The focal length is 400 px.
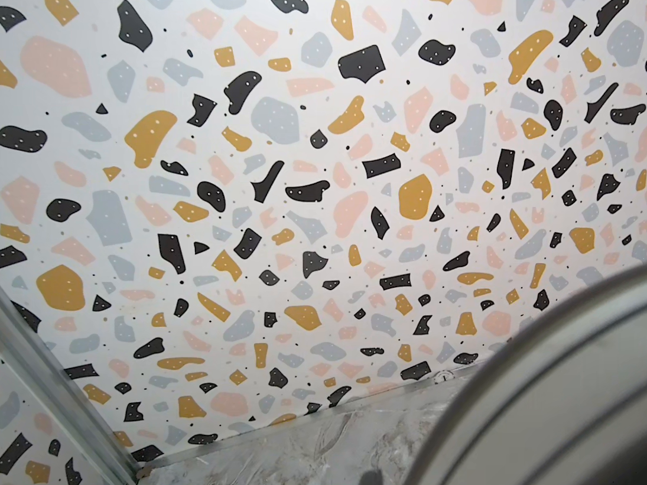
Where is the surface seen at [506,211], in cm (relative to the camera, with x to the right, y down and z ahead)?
(30.0, -4.7, 60.8)

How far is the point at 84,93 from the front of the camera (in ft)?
1.725

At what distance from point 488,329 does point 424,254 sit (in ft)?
0.689

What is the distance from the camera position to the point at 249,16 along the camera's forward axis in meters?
0.501

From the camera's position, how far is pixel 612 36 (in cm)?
50.8

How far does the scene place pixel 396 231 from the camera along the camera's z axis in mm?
615

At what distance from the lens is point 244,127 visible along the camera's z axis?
0.547 m

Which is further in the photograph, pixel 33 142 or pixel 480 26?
pixel 33 142

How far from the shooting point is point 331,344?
2.268 ft

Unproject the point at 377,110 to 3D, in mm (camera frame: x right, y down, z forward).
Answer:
(76, -164, 544)

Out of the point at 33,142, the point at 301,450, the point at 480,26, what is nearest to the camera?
the point at 480,26

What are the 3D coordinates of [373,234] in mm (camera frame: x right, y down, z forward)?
(81, -10, 614)

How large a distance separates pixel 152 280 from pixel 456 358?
0.526 meters

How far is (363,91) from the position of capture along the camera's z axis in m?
0.534

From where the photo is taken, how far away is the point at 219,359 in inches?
27.07

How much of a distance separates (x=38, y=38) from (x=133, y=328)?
35.5cm

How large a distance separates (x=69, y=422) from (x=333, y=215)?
500 mm

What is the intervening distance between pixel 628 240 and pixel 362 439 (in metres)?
0.581

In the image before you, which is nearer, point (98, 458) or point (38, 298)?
point (38, 298)

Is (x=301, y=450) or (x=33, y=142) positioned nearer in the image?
(x=33, y=142)

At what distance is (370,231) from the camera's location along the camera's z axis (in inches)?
24.10

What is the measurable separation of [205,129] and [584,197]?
58.0cm

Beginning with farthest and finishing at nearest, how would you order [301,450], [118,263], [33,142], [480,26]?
[301,450] → [118,263] → [33,142] → [480,26]
